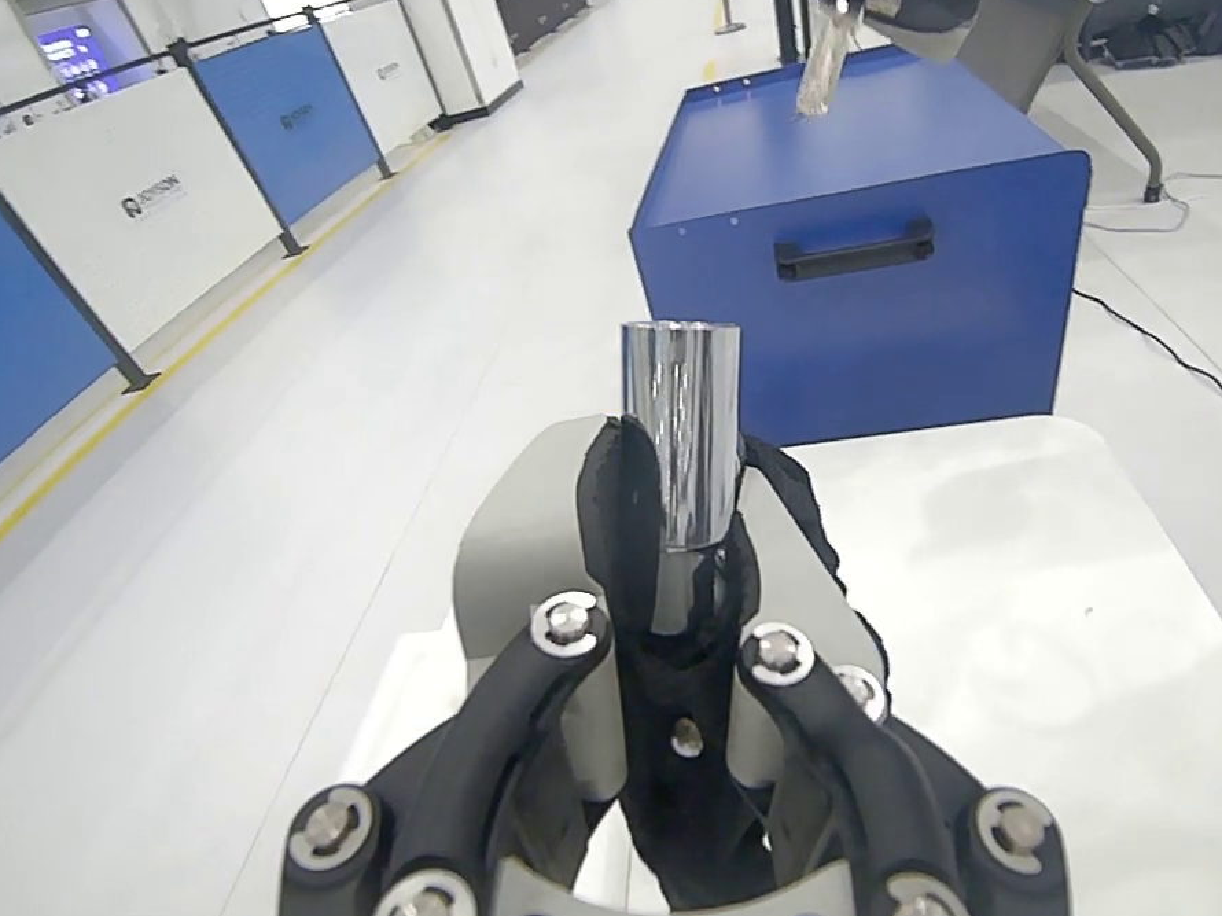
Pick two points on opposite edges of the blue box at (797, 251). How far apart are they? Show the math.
Real size ≈ 40.1 cm
Opposite edges: (637, 271), (1082, 216)
Size in the image = sqrt((1082 - 637)^2 + (271 - 216)^2) = 448 px
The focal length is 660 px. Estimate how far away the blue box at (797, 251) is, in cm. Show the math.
Depth = focal length * real size / size in the image = 660 * 40.1 / 448 = 59.1 cm
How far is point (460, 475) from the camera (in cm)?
180.7
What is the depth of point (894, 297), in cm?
61.8
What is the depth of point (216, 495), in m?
2.04
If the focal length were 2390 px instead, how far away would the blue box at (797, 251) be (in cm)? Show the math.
Depth = focal length * real size / size in the image = 2390 * 40.1 / 448 = 213.9 cm
